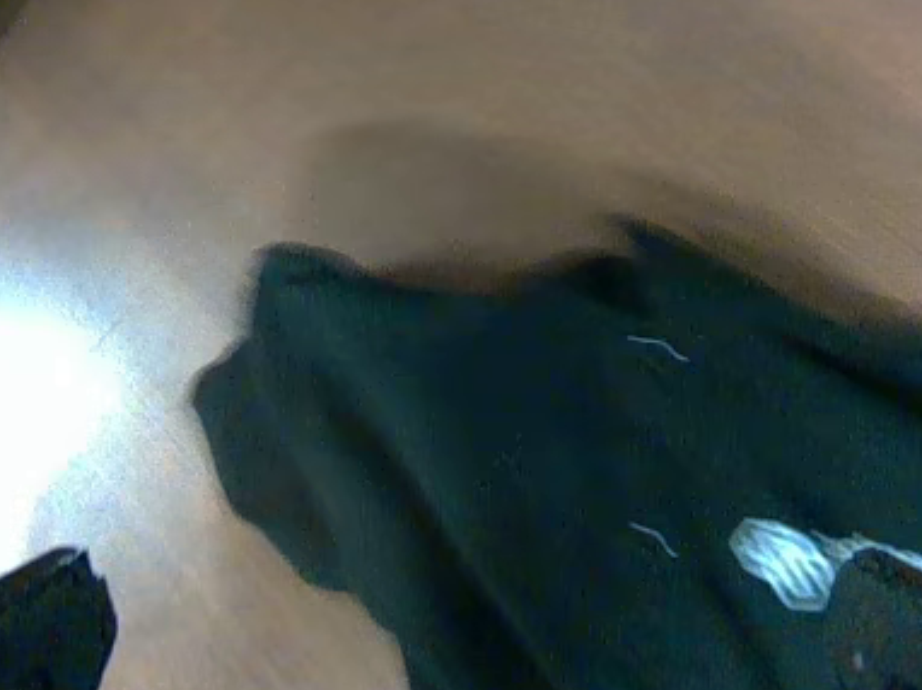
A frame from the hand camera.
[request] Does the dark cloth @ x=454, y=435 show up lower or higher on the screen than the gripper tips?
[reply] The dark cloth @ x=454, y=435 is higher in the image.
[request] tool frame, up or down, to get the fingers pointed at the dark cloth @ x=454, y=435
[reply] Go down.
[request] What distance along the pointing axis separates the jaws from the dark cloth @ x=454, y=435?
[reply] 18.6cm or so.
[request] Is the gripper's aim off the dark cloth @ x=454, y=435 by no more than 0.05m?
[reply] no
